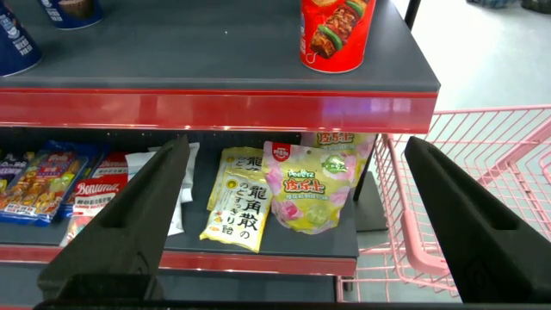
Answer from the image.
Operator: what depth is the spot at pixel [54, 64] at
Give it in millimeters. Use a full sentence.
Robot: Measured from the camera, the spot at pixel [54, 64] is 300 millimetres away.
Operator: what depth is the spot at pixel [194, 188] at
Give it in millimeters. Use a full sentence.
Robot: Measured from the camera, the spot at pixel [194, 188] is 705 millimetres away.
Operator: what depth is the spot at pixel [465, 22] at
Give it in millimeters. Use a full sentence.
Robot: Measured from the camera, the spot at pixel [465, 22] is 2288 millimetres away.
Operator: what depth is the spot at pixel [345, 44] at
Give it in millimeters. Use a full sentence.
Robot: Measured from the camera, the spot at pixel [345, 44] is 253 millimetres away.
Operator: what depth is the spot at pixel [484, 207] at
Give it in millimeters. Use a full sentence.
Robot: Measured from the camera, the spot at pixel [484, 207] is 88 millimetres away.
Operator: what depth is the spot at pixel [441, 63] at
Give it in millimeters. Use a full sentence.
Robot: Measured from the camera, the spot at pixel [441, 63] is 1960 millimetres away.
